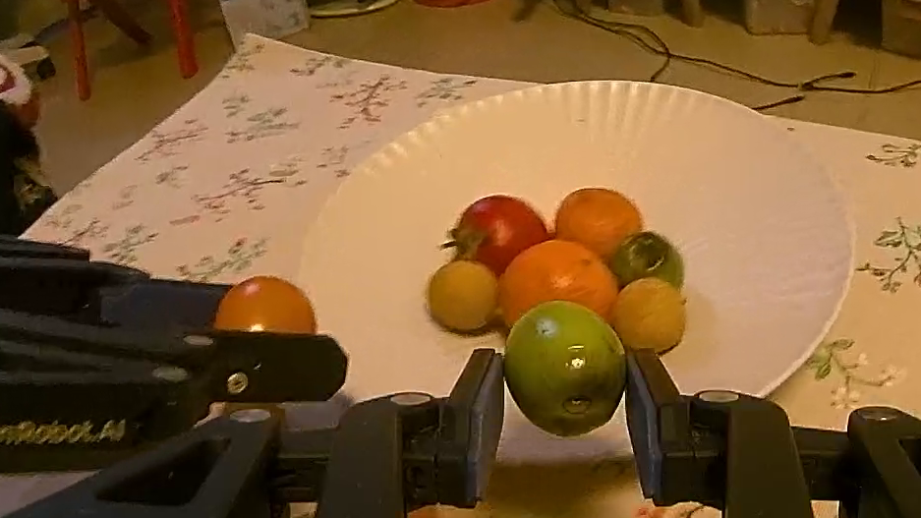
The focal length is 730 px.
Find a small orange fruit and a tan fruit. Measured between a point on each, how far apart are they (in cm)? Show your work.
Small orange fruit: at (548, 271), depth ≈ 25.5 cm
Tan fruit: at (647, 316), depth ≈ 24.2 cm
Difference in the image plane ≈ 3.6 cm
Depth difference = 25.5 − 24.2 = 1.3 cm
Straight-line distance = √(difference in the image plane² + depth difference²) = √(3.6² + 1.3²) = 3.8 cm
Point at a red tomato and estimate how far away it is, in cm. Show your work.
Location: (494, 226)
Edge pixels: (464, 257), (528, 205)
Size in the image = √((528 − 464)² + (257 − 205)²) = 82 px
Physical size ≈ 3.2 cm
Depth = focal length × physical size ÷ size in the image = 730 × 3.2 ÷ 82 = 28.5 cm
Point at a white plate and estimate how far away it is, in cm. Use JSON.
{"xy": [718, 178], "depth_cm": 31.2}
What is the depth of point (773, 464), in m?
0.079
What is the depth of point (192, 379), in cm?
12.8
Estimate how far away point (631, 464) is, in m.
0.228
